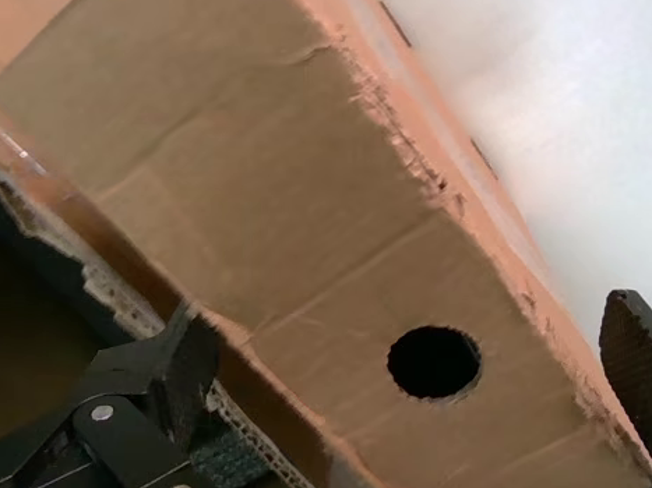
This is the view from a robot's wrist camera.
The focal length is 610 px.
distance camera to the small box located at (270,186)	105 millimeters
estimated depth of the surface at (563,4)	314 millimeters
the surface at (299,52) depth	95 millimeters
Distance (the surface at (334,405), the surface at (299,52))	69 millimeters
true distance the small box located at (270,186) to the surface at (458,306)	40 millimeters
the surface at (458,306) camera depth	110 millimeters
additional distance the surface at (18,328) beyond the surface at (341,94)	334 millimeters
